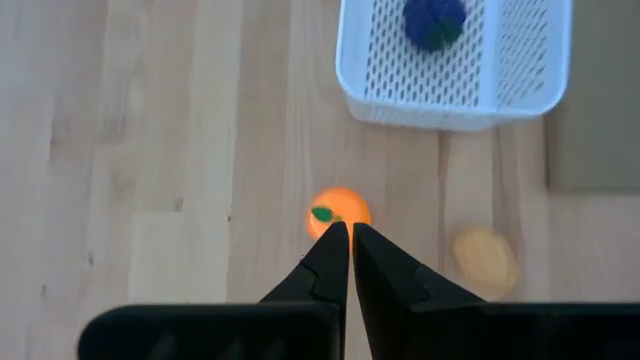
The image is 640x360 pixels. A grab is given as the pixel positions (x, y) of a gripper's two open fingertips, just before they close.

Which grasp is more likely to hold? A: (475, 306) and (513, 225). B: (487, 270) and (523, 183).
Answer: A

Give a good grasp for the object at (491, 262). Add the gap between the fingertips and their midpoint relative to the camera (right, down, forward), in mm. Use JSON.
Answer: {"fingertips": [[469, 300], [491, 218]], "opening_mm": 72, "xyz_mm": [135, 65, 275]}

